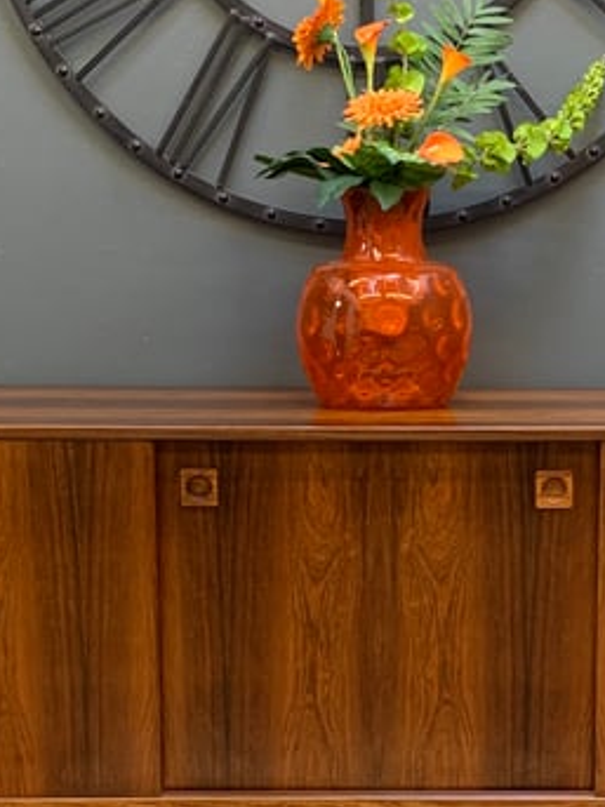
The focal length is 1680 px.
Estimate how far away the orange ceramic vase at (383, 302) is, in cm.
219.7
